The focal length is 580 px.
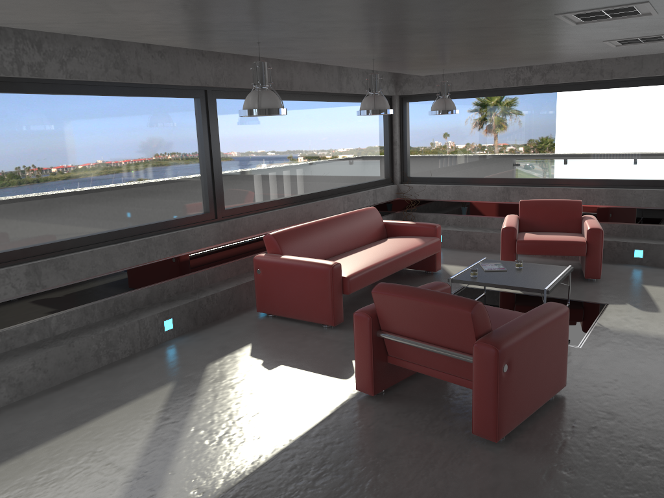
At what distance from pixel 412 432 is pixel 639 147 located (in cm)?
620

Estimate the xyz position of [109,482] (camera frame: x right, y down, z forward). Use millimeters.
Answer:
(-1285, 1353, 3328)

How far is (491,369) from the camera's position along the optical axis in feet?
11.2

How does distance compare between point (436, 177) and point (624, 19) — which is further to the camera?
point (436, 177)

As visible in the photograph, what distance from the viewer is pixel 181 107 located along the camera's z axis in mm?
6114

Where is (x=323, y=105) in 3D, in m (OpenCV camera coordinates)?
(-0.12, -2.06, 8.23)

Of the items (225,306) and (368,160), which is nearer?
(225,306)

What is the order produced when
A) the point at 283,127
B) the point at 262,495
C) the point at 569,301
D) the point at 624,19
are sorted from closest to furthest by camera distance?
the point at 262,495
the point at 624,19
the point at 569,301
the point at 283,127

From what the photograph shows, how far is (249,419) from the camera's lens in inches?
158

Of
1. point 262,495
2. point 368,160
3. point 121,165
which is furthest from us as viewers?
point 368,160

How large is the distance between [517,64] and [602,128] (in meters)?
1.93

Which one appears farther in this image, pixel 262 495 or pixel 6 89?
pixel 6 89

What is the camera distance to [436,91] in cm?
925

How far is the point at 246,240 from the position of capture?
22.6ft

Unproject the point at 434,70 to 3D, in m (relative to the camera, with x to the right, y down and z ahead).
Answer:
(1.33, -2.31, 7.45)

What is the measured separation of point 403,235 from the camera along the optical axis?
779 cm

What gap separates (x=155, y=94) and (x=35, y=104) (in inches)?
48.1

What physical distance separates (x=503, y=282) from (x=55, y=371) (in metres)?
4.08

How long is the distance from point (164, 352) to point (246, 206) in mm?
2296

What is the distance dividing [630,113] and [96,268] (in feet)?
23.4

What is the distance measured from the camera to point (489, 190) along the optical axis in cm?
907

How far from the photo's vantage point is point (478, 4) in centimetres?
342

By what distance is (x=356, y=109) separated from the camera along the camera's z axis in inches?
352
